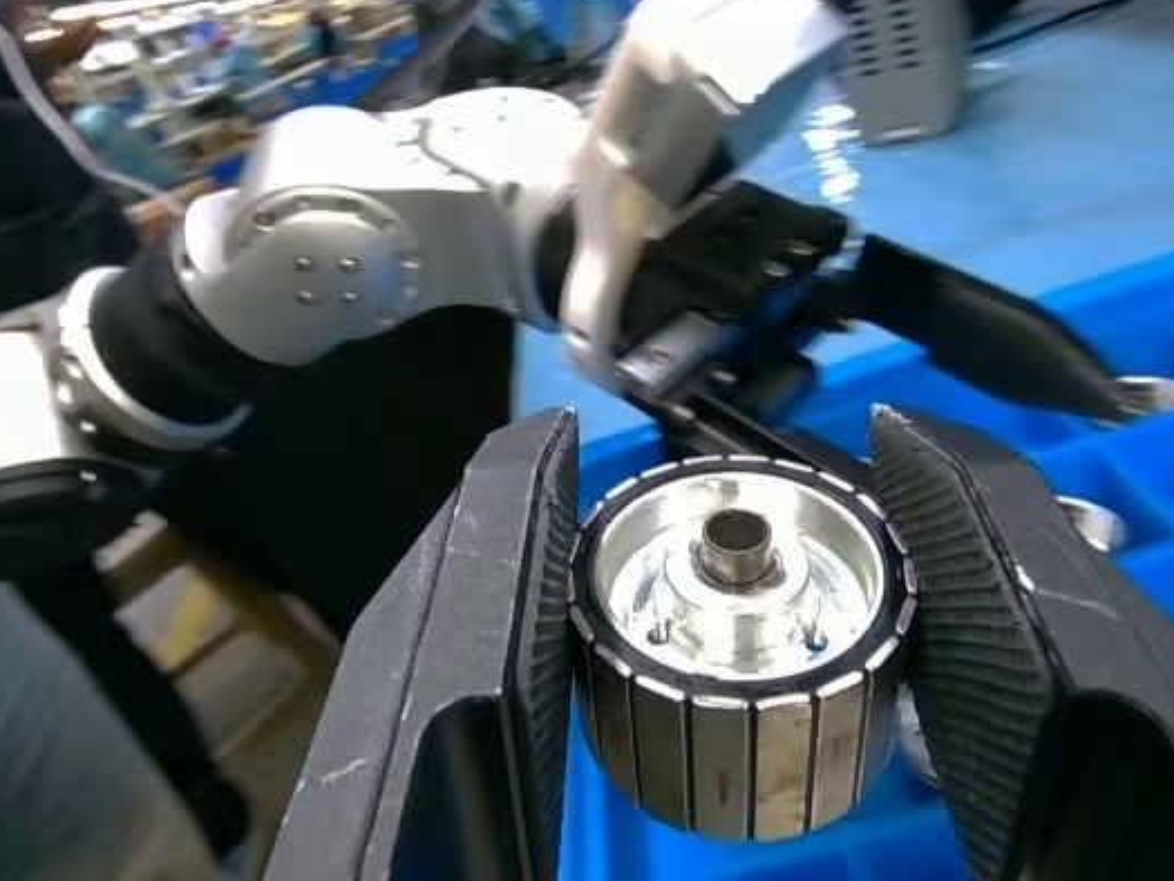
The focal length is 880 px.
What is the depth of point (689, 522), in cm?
9.5
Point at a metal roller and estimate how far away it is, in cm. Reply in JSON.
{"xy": [745, 589], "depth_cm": 8.1}
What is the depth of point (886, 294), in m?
0.22
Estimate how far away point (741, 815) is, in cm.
8.0
